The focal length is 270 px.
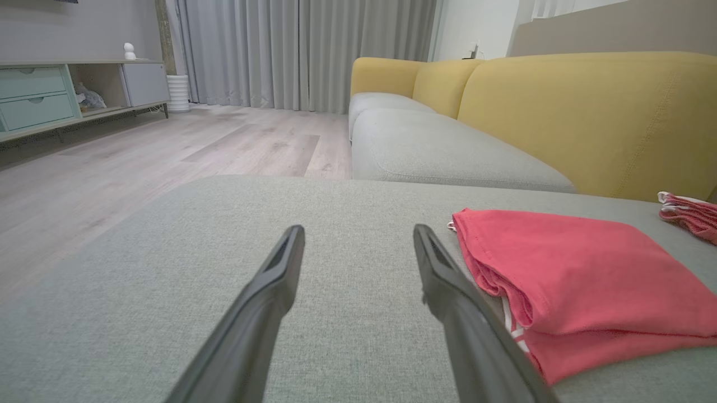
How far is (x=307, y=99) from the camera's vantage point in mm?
3566

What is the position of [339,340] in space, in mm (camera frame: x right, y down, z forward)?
(-13, 92, 195)

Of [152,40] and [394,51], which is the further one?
[394,51]

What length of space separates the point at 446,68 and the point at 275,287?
7.050 feet

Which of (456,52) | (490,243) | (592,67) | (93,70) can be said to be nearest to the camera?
(490,243)

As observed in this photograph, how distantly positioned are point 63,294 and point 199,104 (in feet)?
13.085

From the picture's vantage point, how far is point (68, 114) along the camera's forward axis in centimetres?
156.8

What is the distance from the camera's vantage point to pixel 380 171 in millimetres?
684

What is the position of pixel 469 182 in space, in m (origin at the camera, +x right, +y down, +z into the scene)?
(0.269, -0.076, 0.662)

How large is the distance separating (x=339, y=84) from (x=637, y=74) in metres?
3.314

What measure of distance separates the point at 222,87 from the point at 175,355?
13.222ft

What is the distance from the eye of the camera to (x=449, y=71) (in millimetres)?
1778

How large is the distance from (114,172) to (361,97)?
182.9cm

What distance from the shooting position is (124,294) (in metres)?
0.220

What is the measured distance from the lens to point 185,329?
0.194 metres

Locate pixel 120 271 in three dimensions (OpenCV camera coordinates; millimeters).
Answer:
(-219, 54, 244)

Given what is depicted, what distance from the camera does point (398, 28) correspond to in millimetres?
3247

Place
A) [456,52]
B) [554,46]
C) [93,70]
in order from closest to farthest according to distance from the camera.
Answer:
[554,46], [93,70], [456,52]

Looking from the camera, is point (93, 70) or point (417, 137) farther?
point (93, 70)

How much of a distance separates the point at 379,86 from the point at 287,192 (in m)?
2.650

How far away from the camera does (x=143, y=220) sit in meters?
0.331

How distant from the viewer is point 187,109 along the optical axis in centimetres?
290.9

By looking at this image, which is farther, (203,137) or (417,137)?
(203,137)
